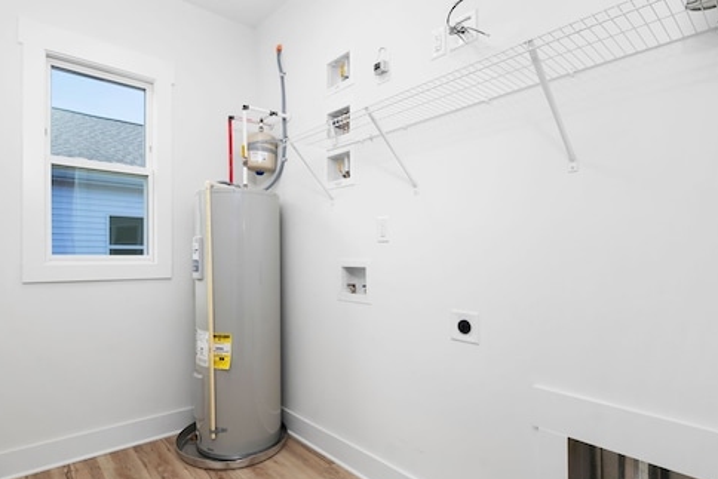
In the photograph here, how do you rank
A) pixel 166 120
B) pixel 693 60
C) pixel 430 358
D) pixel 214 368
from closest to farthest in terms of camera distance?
1. pixel 693 60
2. pixel 430 358
3. pixel 214 368
4. pixel 166 120

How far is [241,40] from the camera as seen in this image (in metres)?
2.72

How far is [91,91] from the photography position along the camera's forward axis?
2.17 metres

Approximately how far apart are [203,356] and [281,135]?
140cm

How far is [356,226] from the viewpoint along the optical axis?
1989 mm

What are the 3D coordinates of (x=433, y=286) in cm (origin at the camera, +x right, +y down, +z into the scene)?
(30, 20, 164)

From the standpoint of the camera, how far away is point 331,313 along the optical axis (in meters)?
2.12

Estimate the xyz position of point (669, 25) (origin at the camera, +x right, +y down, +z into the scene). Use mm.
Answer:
(809, -554, 1163)

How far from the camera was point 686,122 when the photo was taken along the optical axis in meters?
1.13

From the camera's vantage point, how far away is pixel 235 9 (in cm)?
258

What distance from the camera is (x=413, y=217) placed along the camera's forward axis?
68.2 inches

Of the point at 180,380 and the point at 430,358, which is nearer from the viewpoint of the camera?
the point at 430,358

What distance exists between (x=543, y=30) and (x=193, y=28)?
6.83 ft

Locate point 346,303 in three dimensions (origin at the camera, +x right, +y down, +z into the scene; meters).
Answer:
(-0.07, 0.34, 2.03)

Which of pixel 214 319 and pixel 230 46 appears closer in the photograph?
pixel 214 319

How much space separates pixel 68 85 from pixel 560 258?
2.52 meters

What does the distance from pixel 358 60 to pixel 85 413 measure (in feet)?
7.67

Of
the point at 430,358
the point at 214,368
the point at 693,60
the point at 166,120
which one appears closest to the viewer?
the point at 693,60

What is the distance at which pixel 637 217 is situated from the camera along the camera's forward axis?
118 centimetres

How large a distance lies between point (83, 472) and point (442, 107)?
2.41 m

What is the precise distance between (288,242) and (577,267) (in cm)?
160

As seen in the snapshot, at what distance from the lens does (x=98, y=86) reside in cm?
220

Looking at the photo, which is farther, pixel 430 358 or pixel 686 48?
pixel 430 358
